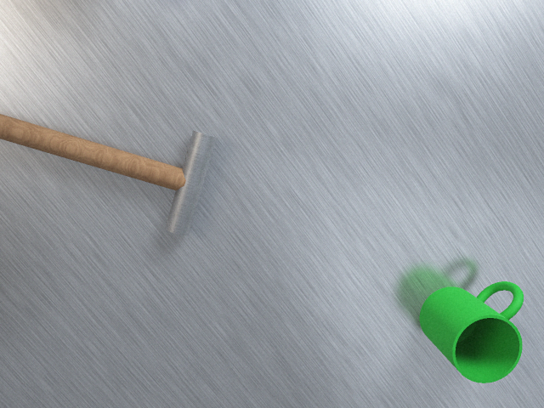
[request] How far away from the viewer does the surface at (137, 218) sit?
Options: 23.9 centimeters | 52.7 centimeters | 35.5 centimeters
[reply] 52.7 centimeters
[request] I'm wondering how far the mug at (482, 339) is from the hammer at (127, 164).
Options: 73.5 centimeters | 44.2 centimeters
[reply] 44.2 centimeters
[request] From the surface at (234, 138), how far is the surface at (19, 143)?
Options: 11.8 centimeters | 22.1 centimeters | 6.3 centimeters
[reply] 22.1 centimeters
[request] Depth of the surface at (519, 295) from the viewer?
Options: 22.9 centimeters | 49.4 centimeters | 229.8 centimeters | 106.6 centimeters
[reply] 49.4 centimeters
[request] How far is the surface at (25, 126) away from the surface at (449, 295)?
Options: 49.2 centimeters | 191.9 centimeters | 97.1 centimeters
[reply] 49.2 centimeters
[request] From the camera, how far is the hammer at (127, 164)?
Options: 49.3 centimeters | 30.9 centimeters
[reply] 49.3 centimeters
[request] Distance of the surface at (234, 138) from the lens?
Options: 52.1 centimeters | 97.3 centimeters | 27.9 centimeters
[reply] 52.1 centimeters
